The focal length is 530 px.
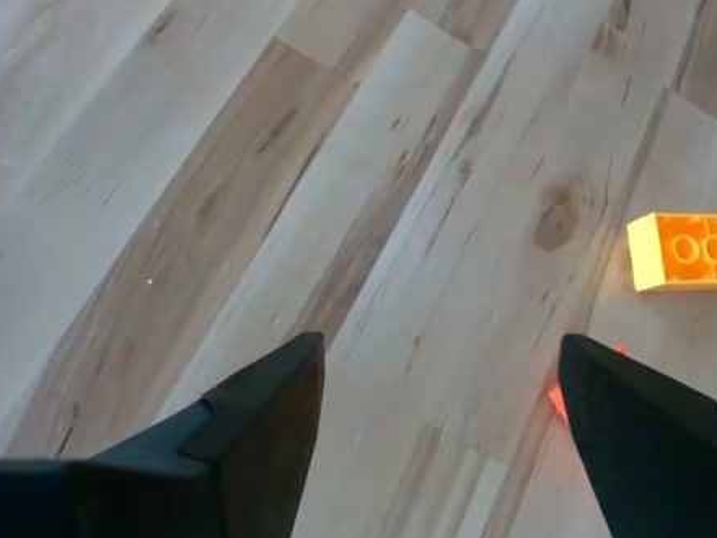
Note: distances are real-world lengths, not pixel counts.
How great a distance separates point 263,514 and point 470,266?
0.559 feet

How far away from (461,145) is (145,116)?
13.5cm

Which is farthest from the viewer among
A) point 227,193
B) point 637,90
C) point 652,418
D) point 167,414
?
point 637,90

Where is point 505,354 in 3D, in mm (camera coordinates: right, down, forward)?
(63, 37, 222)

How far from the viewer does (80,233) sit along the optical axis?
210 mm

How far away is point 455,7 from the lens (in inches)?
9.98

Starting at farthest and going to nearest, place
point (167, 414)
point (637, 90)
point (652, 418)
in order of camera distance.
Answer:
1. point (637, 90)
2. point (167, 414)
3. point (652, 418)

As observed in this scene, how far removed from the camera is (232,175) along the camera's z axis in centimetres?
22.2

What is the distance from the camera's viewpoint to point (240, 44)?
0.234 m

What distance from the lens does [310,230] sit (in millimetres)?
222

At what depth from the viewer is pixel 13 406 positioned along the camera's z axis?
19.5 centimetres

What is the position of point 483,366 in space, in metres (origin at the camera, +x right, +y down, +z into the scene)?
(0.053, 0.041, 0.220)

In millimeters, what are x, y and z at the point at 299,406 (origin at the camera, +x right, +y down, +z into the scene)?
(-10, 22, 87)

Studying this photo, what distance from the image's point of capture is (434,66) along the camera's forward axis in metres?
0.245

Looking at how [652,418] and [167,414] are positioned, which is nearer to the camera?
[652,418]

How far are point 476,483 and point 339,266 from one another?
10.4 cm

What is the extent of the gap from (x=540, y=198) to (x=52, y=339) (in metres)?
0.207

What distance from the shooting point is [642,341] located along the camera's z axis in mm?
231

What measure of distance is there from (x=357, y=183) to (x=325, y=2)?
0.291 ft

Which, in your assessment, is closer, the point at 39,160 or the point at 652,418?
the point at 652,418

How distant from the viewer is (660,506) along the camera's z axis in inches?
2.75

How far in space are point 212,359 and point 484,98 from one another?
6.60 inches

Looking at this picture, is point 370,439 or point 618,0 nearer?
point 370,439
